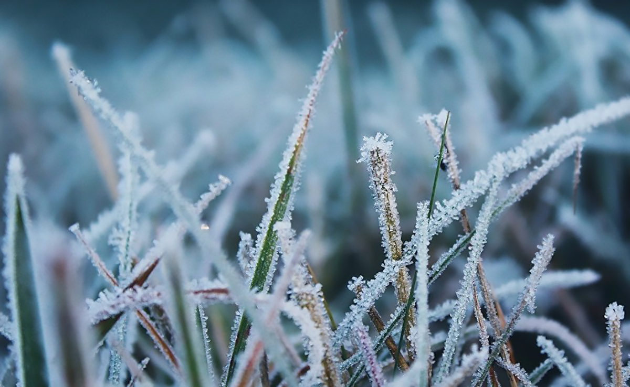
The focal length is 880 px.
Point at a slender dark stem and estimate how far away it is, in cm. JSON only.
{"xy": [415, 273], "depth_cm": 17.9}
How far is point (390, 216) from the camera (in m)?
0.18
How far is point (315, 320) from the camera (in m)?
0.18
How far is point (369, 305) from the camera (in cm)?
18.4
